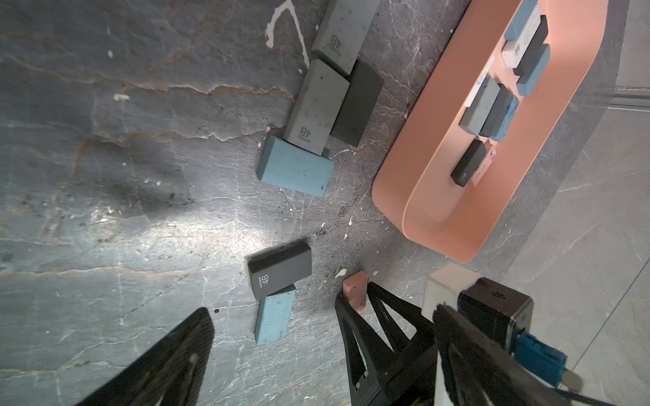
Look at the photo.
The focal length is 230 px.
From the camera's viewpoint, the farther of the spot at x=358, y=315 and the spot at x=70, y=225 is the spot at x=358, y=315.
The distance between the camera and the spot at x=405, y=70 comes out to 16.5 cm.
The direct distance between the spot at x=117, y=342 and the spot at x=358, y=315 works out to 16.0 cm.
From the viewpoint of this photo, the spot at x=343, y=57 is 12.6 cm away.
The distance from the camera to the spot at x=187, y=296 is 13.8 cm.
The distance from the spot at x=343, y=57 to the spot at x=187, y=296 is 16.0 cm.
